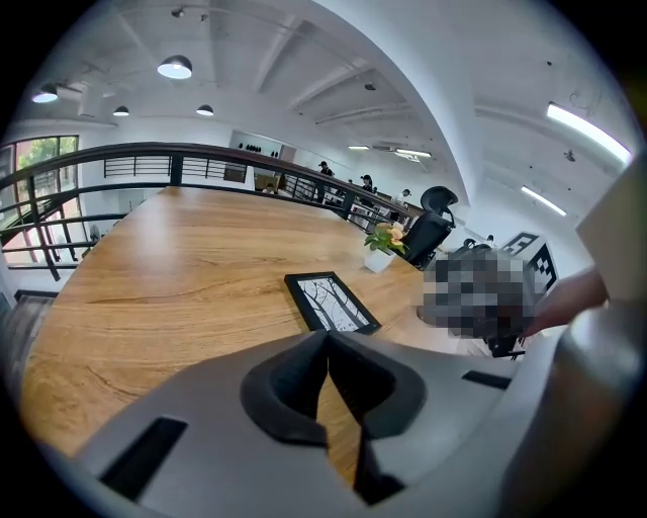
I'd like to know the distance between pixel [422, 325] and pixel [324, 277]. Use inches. 9.3 in
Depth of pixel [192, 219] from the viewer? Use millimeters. 336 mm
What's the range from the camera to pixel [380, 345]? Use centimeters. 7.6 cm
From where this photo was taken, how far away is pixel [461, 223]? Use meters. 3.761 m
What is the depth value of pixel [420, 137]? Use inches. 127.1 in
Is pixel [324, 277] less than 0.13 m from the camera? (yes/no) no
